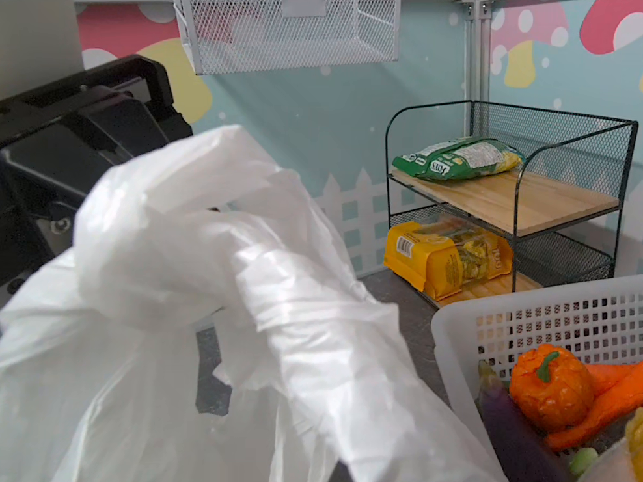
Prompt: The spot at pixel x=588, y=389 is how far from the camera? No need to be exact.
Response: 35 cm

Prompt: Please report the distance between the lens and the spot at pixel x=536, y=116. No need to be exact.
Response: 68 cm

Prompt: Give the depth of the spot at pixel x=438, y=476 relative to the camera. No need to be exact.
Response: 7 cm

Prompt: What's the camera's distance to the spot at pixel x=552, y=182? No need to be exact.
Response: 52 cm

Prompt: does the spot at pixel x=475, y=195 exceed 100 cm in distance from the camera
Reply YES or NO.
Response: NO

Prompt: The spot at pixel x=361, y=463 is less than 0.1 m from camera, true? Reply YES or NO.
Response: YES

